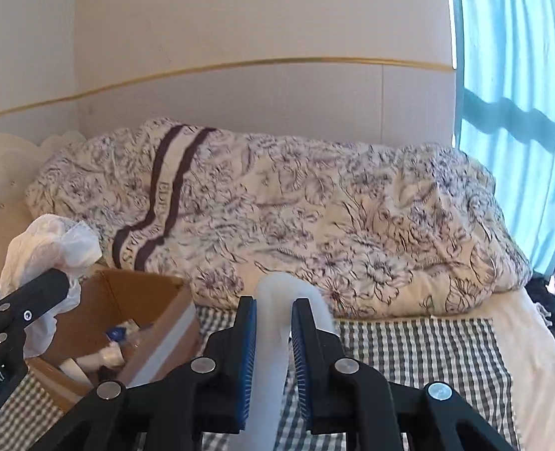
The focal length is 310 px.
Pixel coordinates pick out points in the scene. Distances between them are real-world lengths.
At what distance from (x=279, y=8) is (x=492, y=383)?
1480 millimetres

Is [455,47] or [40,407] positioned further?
[455,47]

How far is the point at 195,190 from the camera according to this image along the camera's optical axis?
92.8cm

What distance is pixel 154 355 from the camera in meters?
0.400

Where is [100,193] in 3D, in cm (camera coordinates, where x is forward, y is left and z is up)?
(93.8, 61.1, 11.2)

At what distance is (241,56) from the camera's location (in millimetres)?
1245

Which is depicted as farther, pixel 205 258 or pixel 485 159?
pixel 485 159

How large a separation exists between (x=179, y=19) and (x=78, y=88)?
2.723 ft

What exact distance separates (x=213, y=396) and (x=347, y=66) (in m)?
1.341

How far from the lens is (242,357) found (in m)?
0.085

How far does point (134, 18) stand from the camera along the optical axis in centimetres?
126.2

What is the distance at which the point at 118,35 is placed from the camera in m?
1.315

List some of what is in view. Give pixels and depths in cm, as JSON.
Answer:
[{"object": "checked cloth", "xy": [423, 356], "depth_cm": 48.5}, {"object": "bent white plastic strip", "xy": [269, 371], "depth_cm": 12.4}]

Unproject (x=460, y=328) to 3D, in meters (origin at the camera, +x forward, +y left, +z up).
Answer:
(0.523, -0.374, -0.209)

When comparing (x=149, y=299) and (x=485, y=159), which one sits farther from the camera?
(x=485, y=159)

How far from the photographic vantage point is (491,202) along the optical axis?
29.04 inches

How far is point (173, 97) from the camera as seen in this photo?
1386 millimetres

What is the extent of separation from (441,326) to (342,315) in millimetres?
212
